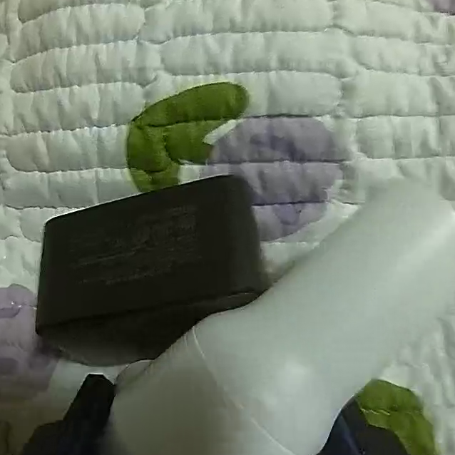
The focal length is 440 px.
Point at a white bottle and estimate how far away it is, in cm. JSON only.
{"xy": [238, 405], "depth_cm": 8.5}
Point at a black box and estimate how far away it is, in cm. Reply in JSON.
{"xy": [131, 270], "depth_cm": 11.4}
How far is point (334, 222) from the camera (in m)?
0.142
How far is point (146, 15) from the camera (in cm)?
13.0
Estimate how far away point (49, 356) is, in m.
0.143
